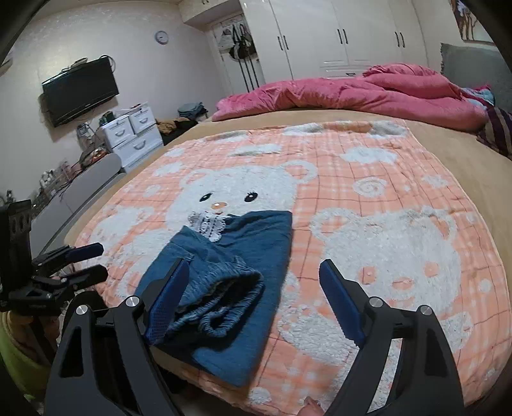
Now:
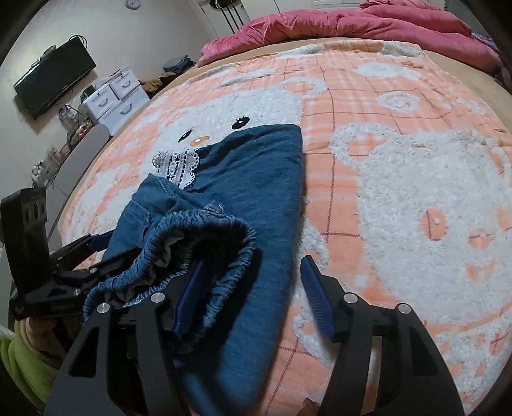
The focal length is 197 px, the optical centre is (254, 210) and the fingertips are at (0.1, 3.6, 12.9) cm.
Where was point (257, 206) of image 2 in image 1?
[262, 260]
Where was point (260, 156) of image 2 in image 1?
[266, 231]
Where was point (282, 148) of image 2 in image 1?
[279, 228]
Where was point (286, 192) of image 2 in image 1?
[279, 254]
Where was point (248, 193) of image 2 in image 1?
[257, 252]
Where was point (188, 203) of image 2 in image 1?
[216, 253]
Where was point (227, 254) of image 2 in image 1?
[245, 287]
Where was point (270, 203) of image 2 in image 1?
[270, 259]
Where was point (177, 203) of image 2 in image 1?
[209, 252]
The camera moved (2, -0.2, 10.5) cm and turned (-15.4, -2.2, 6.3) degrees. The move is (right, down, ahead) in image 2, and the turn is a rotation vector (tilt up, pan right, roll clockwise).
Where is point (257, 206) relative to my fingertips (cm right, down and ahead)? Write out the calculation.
Match in image 1: (262, 260)
Lens distortion: small
With the camera's turn undone = (262, 260) rotated by (15.4, 2.2, -6.3) degrees = (272, 205)
Disparity in x = 272 - 257 = 15 px
Pixels from centre = 272 - 254 = 18 px
Depth = (focal length × move right - pixels from centre × move ahead) / disparity = (197 × 2 - 18 × 10.5) / 15 = (394 - 189) / 15 = 205 / 15 = 13.7 cm
Right of the camera = (x - centre x) × depth / focal length = (257 - 254) × 13.7 / 197 = 0.2 cm
Down from the camera = (y - centre y) × depth / focal length = (206 - 210) × 13.7 / 197 = -0.3 cm
From the fingertips = (right, down, depth) - fingertips = (0.2, -0.3, 13.7) - (0.1, 3.6, 12.9) = (0.1, -3.9, 0.8) cm
Would the fingertips close on that exact spot? no
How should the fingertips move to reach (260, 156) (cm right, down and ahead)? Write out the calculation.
Match in image 1: (266, 231)
Lens distortion: too large to triangulate
Depth ≈ 15.2 cm
Right of the camera = (x - centre x) × depth / focal length = (260 - 254) × 15.2 / 197 = 0.5 cm
Down from the camera = (y - centre y) × depth / focal length = (156 - 210) × 15.2 / 197 = -4.2 cm
From the fingertips = (right, down, depth) - fingertips = (0.5, -4.2, 15.2) - (0.1, 3.6, 12.9) = (0.4, -7.8, 2.3) cm
Would the fingertips close on that exact spot? no
